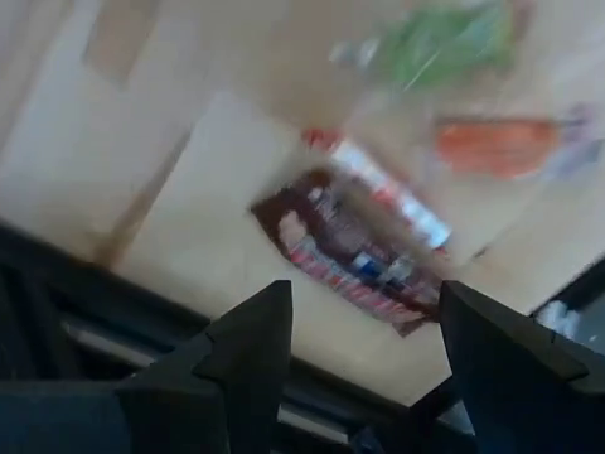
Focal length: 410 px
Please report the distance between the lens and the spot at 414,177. 7in
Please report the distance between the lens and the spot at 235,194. 7in
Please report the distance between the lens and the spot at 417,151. 6in
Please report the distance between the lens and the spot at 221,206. 7in
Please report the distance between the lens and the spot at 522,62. 6in
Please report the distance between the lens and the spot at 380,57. 6in
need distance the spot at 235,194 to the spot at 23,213 4in
